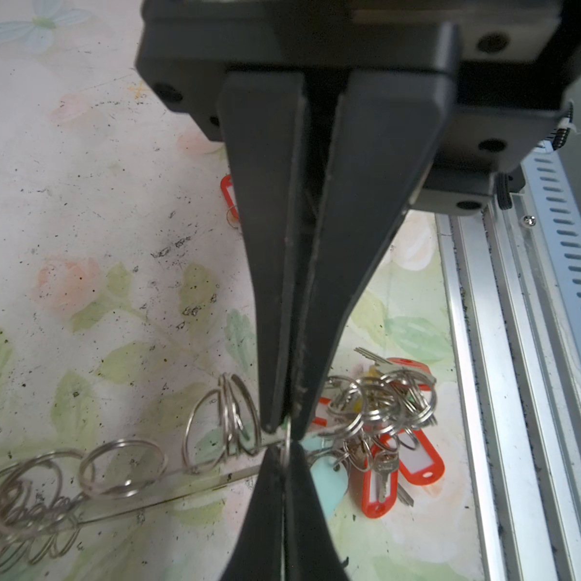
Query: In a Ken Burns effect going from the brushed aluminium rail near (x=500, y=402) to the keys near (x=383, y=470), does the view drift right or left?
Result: left
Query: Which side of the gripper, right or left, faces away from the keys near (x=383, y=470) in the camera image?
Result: left
